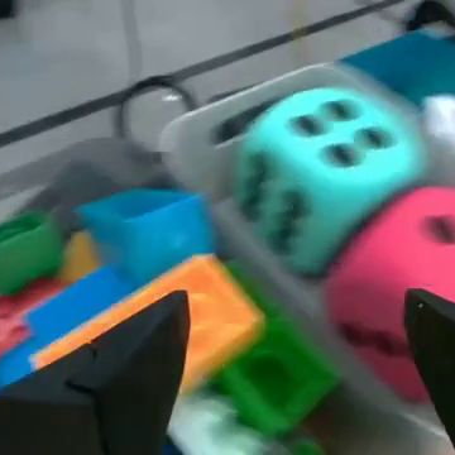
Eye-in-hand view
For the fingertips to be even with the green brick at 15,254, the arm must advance 5 centimetres.
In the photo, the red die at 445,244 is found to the right of the gripper.
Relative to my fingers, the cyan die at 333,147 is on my right.
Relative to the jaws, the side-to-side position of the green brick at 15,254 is 11 centimetres left.
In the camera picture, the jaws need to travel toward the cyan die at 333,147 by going up.
